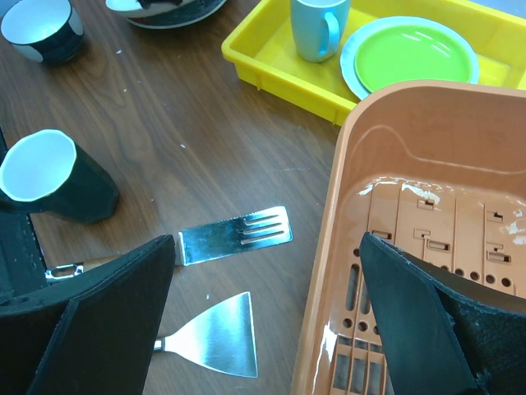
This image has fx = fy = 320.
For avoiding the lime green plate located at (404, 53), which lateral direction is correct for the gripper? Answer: Left
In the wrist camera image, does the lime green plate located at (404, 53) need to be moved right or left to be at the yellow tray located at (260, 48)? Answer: Left
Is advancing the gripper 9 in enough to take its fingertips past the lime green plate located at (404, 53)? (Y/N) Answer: N
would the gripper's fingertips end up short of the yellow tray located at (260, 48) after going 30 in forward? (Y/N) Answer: N
